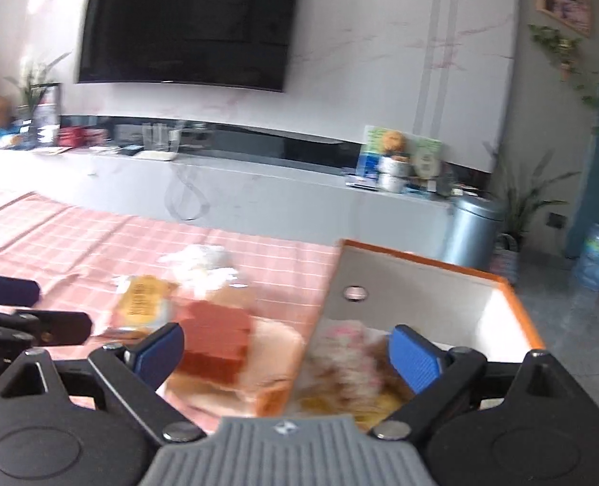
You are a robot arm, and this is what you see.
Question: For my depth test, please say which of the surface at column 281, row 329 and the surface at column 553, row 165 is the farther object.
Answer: the surface at column 553, row 165

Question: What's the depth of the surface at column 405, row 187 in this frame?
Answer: 5.6 feet

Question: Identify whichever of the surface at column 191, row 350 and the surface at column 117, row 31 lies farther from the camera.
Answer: the surface at column 117, row 31

